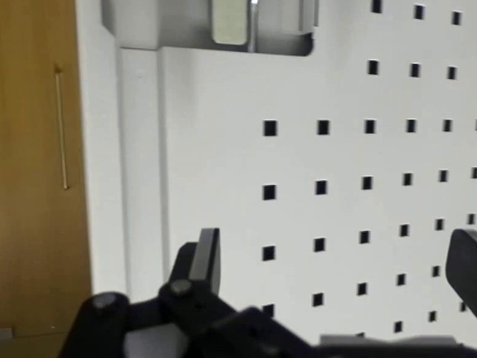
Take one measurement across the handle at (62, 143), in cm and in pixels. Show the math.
Real span ≈ 68.4 cm
Endpoints: (57, 67), (65, 189)
Apparent span = √((65 - 57)² + (189 - 67)²) = 122 px
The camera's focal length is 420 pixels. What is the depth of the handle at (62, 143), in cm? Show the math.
Distance from the camera = focal length · real span / apparent span = 420 · 68.4 / 122 = 235.5 cm
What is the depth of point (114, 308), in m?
0.105
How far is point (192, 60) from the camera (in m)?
0.230
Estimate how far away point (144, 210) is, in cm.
23.8
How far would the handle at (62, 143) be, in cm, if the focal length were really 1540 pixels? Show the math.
Distance from the camera = focal length · real span / apparent span = 1540 · 68.4 / 122 = 863.4 cm
